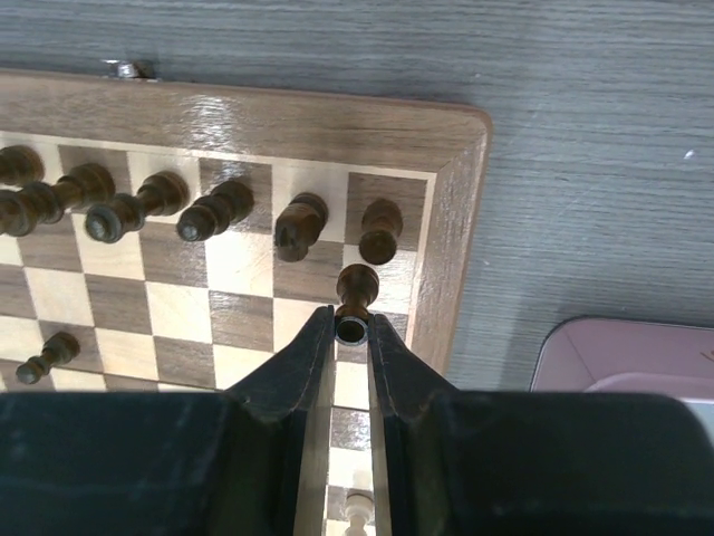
<question>Is the spot at pixel (427,232) less than 100 mm from the camera? Reply YES or NO.</question>
<answer>NO</answer>
<question>The spot at pixel (365,513) — depth? No need to be exact. Reply in plain English.</question>
<answer>The distance between the camera and the spot at pixel (365,513) comes out to 241 mm.</answer>
<question>Pick the farther one: the spot at pixel (376,201) or the spot at pixel (45,315). Reply in plain English.</question>
<answer>Looking at the spot at pixel (376,201) and the spot at pixel (45,315), the one further back is the spot at pixel (45,315).</answer>
<question>Determine the distance from the spot at pixel (427,232) to the spot at pixel (45,315). No need to be exact. Reply in plain English.</question>
<answer>The spot at pixel (427,232) and the spot at pixel (45,315) are 193 mm apart.</answer>
<question>Work out how far the spot at pixel (325,42) is from the camera's viewpoint. No need to be exact. Reply in plain English.</question>
<answer>The distance between the camera and the spot at pixel (325,42) comes out to 175 mm.</answer>
<question>What depth would a depth sensor at the camera report for the spot at pixel (36,239)? No need to be exact. Reply in plain English.</question>
<answer>Looking through the camera, the spot at pixel (36,239) is about 199 mm away.</answer>
<question>I'd like the distance from the camera to the spot at pixel (417,319). No need to be exact. Reply in plain English.</question>
<answer>The distance between the camera and the spot at pixel (417,319) comes out to 193 mm.</answer>
